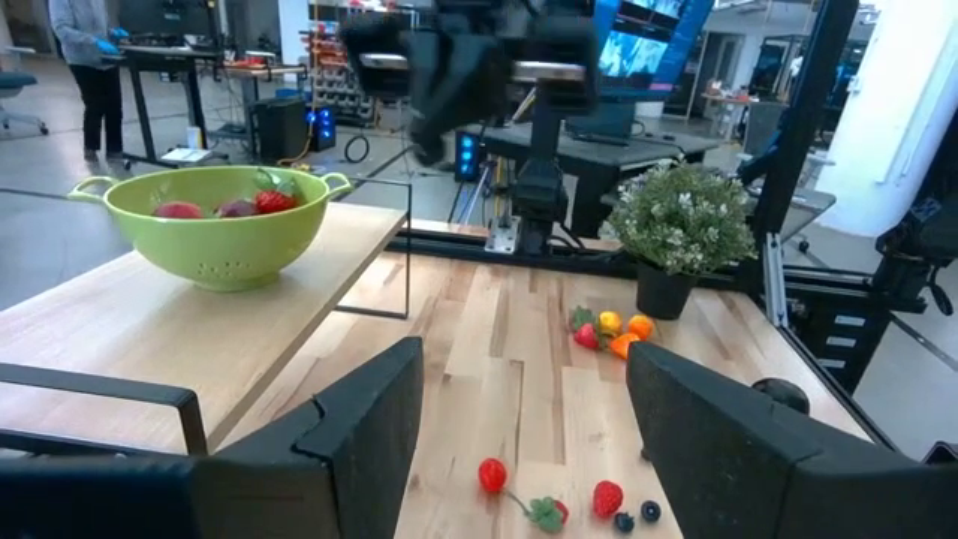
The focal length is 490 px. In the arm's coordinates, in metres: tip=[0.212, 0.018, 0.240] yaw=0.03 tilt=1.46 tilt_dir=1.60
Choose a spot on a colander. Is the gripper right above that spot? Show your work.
Colander: pixel (217, 225)
Spot straight below the gripper: below the image
Gap right in the image ~ -0.175 m
Gap up in the image ~ 0.195 m
Image right, in the arm's axes = (cos(yaw), sin(yaw)) = (cos(0.03), sin(0.03)) = (1.000, 0.030)
Image up, in the arm's axes = (-sin(yaw), cos(yaw)) = (-0.030, 1.000)
Move = gap right * image right + gap up * image up = -0.175 * (1.000, 0.030) + 0.195 * (-0.030, 1.000) = (-0.181, 0.190) m
Goal = tip + move = (0.212, 0.018) + (-0.181, 0.190) = (0.031, 0.208) m
Length of the move = sqrt((-0.181)**2 + 0.190**2) = 0.262 m
Lined up (within 0.02 m)? 0.262 >= 0.02, so no
